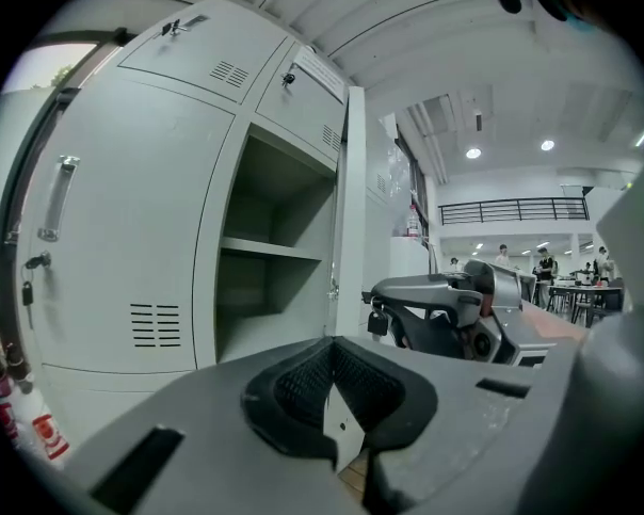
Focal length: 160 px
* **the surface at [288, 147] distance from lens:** 12.0in.
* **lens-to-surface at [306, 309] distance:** 18.3in.
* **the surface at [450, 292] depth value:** 4.8in.
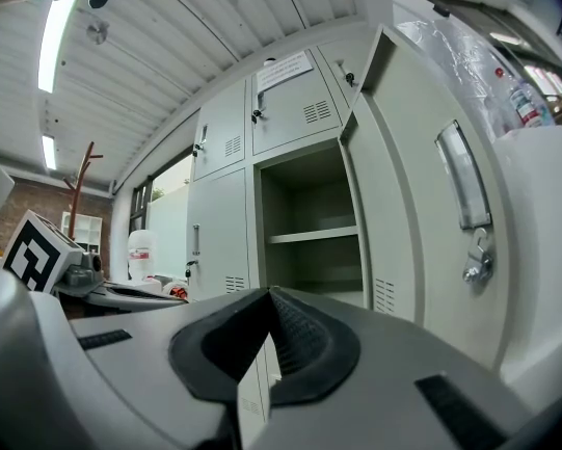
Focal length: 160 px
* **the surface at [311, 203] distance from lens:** 29.7in.
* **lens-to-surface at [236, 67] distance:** 42.0in.
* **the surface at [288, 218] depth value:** 26.5in.
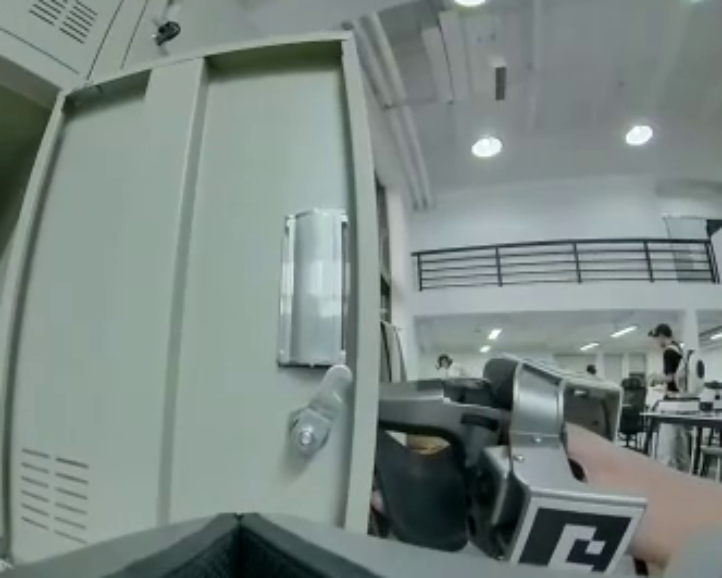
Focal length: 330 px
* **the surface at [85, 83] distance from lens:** 9.0in.
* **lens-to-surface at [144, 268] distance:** 6.6in.
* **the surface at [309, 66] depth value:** 9.3in.
